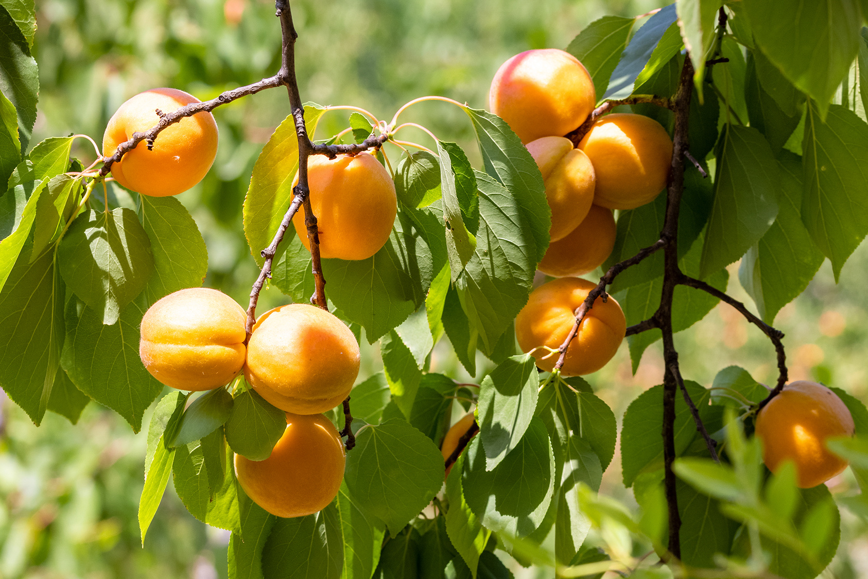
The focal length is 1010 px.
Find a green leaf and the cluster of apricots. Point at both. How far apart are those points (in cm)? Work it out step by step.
Green leaf: at (497, 263), depth: about 39.3 cm
Cluster of apricots: at (577, 197), depth: about 41.8 cm
Offset in the image plane: about 4.4 cm
Depth offset = 41.8 - 39.3 = 2.5 cm
Total distance = sqrt(offset in the image plane^2 + depth offset^2) = sqrt(4.4^2 + 2.5^2) = 5.1 cm
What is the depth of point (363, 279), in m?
0.397
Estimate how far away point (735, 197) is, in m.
0.424
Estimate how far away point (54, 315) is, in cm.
39.2
